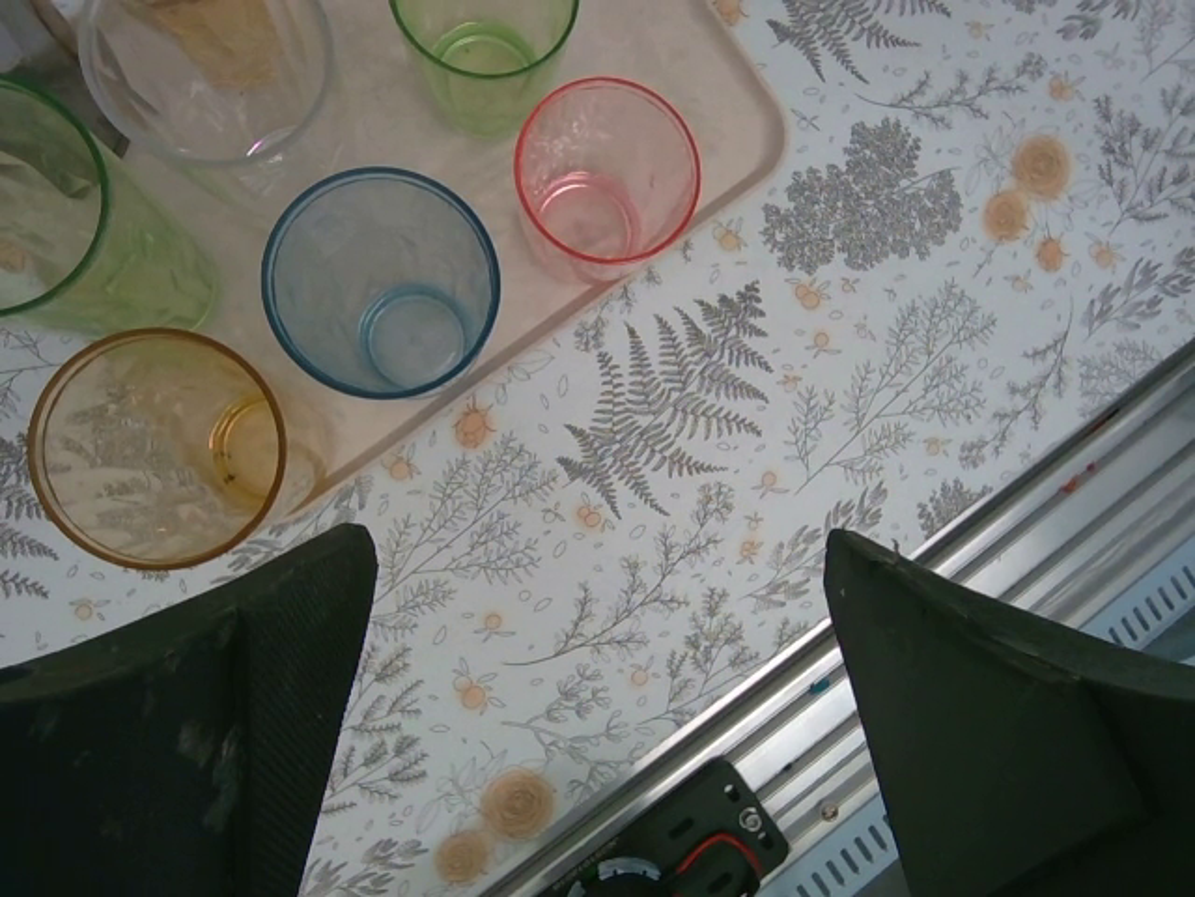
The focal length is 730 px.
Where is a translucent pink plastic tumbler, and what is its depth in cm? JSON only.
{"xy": [607, 163], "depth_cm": 39.6}
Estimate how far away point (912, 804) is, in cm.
10.7
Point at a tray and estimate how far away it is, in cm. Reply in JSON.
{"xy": [682, 55], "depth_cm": 42.0}
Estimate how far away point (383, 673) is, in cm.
39.6
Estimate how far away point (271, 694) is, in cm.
10.3
